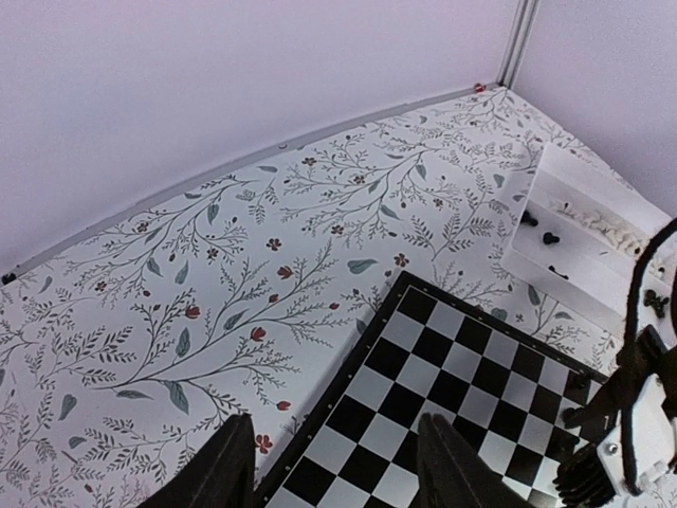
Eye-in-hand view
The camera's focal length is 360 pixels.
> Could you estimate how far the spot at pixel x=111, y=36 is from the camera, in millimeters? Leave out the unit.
280
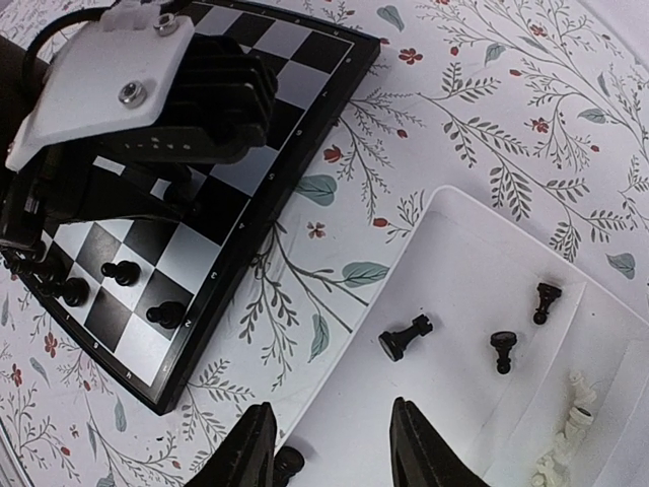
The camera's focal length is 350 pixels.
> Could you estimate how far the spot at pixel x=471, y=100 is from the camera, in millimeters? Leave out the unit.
213
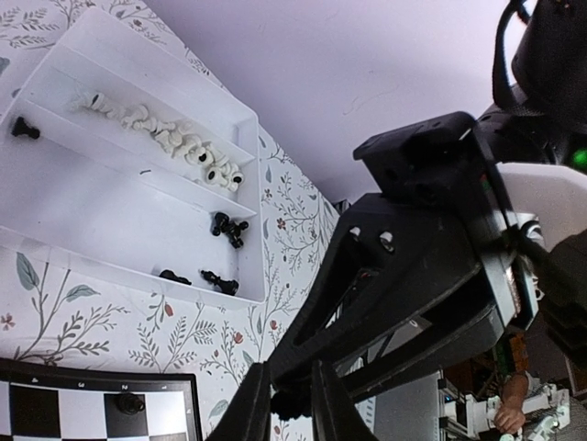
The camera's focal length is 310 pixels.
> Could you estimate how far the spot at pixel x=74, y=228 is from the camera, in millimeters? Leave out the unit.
201
